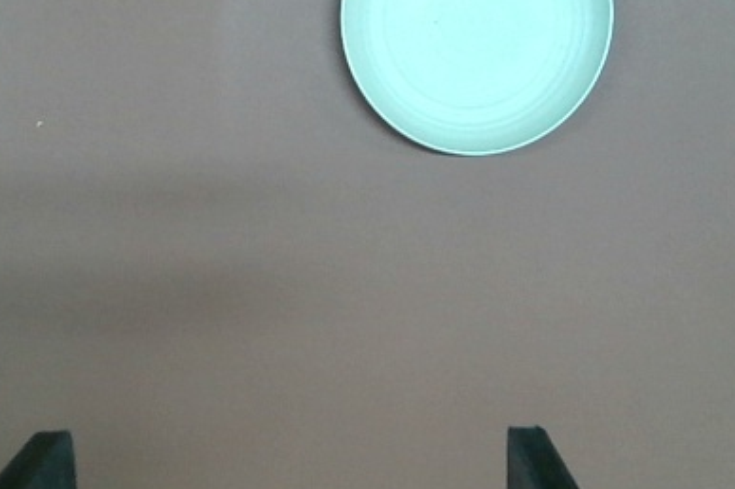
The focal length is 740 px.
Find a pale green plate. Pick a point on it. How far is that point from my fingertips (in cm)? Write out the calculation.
Where the fingertips would meet: pixel (291, 442), depth ≈ 16.4 cm
Pale green plate: pixel (476, 16), depth ≈ 62.0 cm
Forward = object depth − fingertip depth = 62.0 − 16.4 = 45.6 cm
Right of the fingertips ≈ 12.6 cm
Down from the fingertips ≈ -19.5 cm
Total distance = √(forward² + right² + down²) = √(45.6² + 12.6² + (-19.5)²) = 51.2 cm
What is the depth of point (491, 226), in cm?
64.4
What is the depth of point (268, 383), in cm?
65.5
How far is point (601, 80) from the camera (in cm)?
63.2
